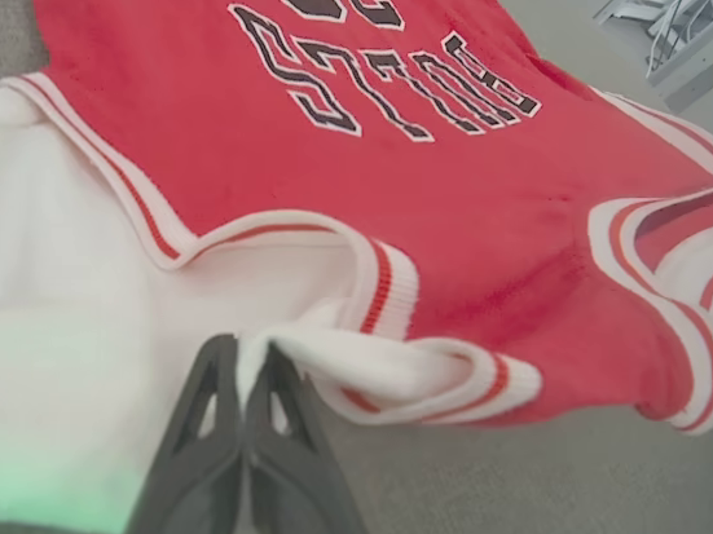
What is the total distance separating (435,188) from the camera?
0.784 feet

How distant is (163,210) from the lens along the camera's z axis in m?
0.153

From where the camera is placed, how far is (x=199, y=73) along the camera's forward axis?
8.15 inches

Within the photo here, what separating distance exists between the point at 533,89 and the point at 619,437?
0.611ft

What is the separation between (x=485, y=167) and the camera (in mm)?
274

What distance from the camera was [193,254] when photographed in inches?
5.74

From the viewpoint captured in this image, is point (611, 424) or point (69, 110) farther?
point (611, 424)

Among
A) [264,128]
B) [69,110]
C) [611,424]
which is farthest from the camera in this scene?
[611,424]

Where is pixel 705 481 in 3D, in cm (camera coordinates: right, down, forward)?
(16.0, 10.0, 31.3)

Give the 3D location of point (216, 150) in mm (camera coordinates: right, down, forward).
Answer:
(-41, -35, 186)

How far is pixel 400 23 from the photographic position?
1.062ft

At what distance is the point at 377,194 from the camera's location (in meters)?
0.215

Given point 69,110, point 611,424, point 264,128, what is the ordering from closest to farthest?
point 69,110
point 264,128
point 611,424

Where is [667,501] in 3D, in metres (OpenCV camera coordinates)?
(0.130, 0.100, 0.285)

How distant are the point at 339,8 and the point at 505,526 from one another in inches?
8.99

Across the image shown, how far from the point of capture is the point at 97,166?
15.1cm

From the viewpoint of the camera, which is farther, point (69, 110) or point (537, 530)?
point (537, 530)

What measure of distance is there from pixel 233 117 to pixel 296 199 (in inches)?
1.44

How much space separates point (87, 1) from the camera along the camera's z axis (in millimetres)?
191

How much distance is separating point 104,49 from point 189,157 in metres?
0.046

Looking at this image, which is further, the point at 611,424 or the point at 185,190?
the point at 611,424

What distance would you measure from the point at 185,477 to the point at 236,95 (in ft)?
0.535

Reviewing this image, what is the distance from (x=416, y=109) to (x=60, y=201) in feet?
0.555
